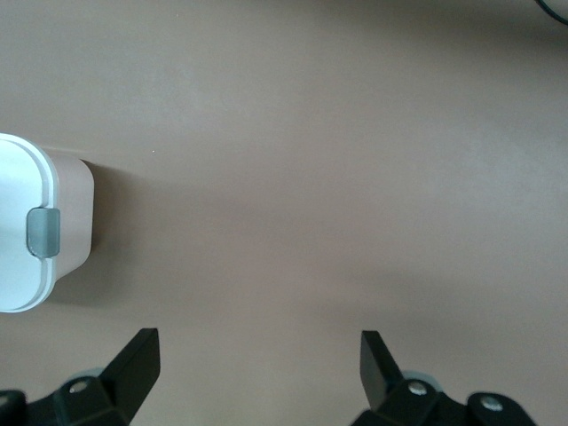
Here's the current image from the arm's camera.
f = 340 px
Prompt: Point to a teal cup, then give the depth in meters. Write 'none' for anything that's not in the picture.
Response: none

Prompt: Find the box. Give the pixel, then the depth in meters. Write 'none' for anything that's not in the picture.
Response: x=27, y=234, 0.443 m

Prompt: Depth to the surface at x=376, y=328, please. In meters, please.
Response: 0.613 m

